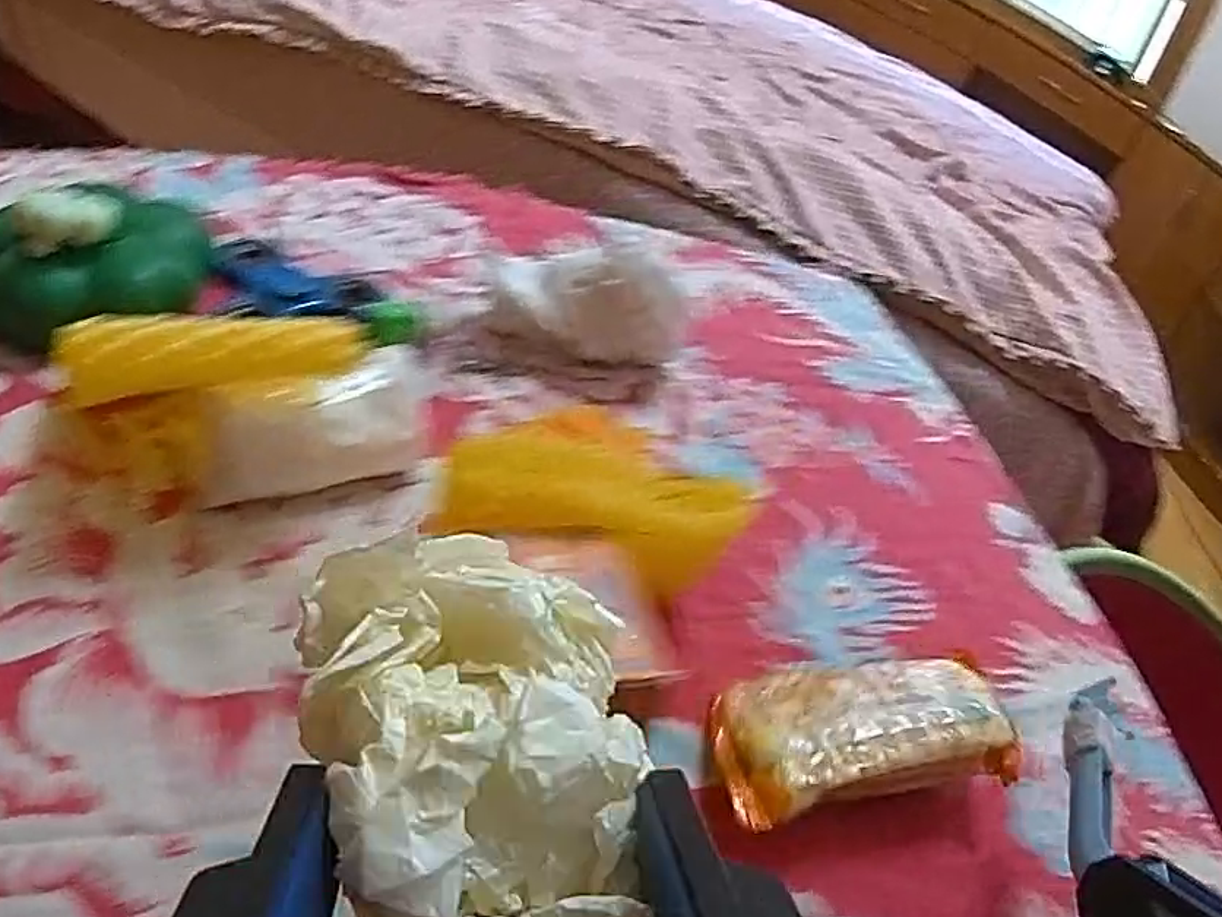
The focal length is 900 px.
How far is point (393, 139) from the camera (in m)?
0.955
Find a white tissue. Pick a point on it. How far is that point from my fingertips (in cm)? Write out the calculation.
Where the fingertips would meet: at (496, 796), depth ≈ 13.1 cm
White tissue: at (480, 765), depth ≈ 11.3 cm
Ahead = object depth - fingertip depth = 11.3 - 13.1 = -1.8 cm
Right of the fingertips ≈ -0.2 cm
Down from the fingertips ≈ -0.9 cm
Distance = sqrt(ahead^2 + right^2 + down^2) = sqrt((-1.8)^2 + (-0.2)^2 + (-0.9)^2) = 2.0 cm
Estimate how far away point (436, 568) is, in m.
0.132
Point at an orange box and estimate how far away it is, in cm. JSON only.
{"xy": [569, 553], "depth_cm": 20.9}
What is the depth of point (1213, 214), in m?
1.941
